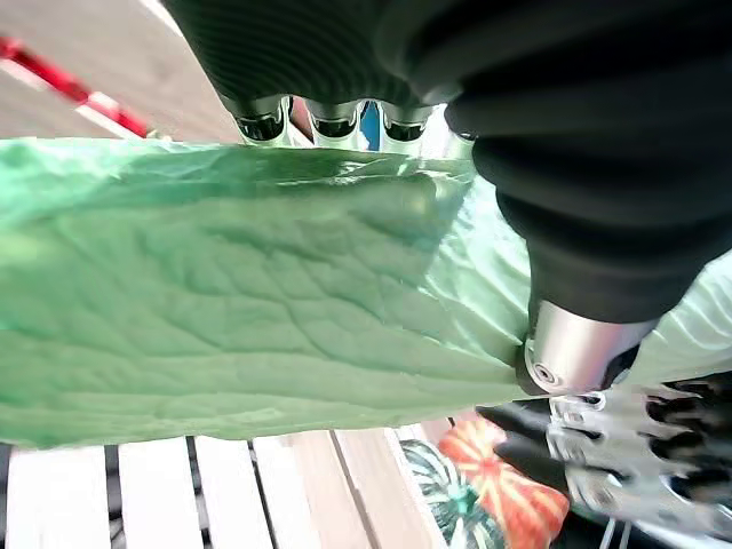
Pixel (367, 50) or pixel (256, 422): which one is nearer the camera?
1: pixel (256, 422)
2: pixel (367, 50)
2
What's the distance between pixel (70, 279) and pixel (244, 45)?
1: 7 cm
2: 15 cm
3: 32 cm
1
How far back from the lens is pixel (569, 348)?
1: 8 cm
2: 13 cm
1
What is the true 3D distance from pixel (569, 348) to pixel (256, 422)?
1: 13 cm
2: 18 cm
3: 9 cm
3
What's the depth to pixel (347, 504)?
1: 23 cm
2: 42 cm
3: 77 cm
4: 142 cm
2
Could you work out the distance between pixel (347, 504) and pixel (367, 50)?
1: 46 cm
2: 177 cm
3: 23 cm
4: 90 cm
1
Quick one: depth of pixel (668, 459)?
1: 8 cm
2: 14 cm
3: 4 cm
2
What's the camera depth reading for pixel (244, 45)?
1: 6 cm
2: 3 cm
1
